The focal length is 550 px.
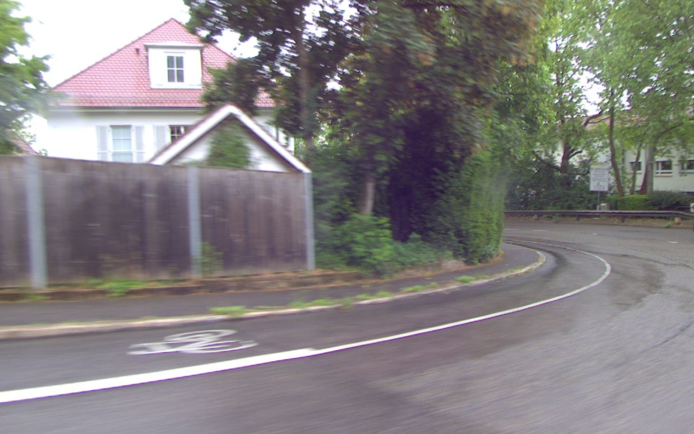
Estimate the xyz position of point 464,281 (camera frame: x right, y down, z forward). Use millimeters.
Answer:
(2386, 1259, 11327)

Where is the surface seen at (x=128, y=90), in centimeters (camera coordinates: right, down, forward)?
(-890, -492, 2192)

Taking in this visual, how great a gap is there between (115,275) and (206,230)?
156 centimetres

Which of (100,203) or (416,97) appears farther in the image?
(416,97)

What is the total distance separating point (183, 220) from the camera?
8.75m

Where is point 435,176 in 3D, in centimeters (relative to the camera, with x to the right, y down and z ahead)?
(223, -101, 1397)

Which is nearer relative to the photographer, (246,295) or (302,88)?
(246,295)

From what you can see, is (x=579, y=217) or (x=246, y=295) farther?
(x=579, y=217)

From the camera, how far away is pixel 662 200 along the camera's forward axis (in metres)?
36.5

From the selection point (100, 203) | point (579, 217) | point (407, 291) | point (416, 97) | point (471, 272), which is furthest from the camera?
point (579, 217)

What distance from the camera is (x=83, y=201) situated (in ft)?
25.9

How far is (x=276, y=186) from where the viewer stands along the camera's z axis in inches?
391

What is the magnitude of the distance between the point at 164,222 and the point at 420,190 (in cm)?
758

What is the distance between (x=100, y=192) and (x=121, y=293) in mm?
1480

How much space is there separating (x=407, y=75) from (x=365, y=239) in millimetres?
3302

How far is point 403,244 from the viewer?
43.9 feet

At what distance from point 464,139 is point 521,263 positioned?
4478 millimetres

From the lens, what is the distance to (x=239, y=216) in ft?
30.9

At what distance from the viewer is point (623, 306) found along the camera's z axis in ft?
29.1

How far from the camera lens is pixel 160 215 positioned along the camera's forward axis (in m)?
8.56

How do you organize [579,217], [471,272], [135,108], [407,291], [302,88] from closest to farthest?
[407,291], [302,88], [471,272], [135,108], [579,217]

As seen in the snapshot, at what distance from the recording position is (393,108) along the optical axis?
13671mm

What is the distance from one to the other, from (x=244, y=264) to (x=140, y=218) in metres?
1.99
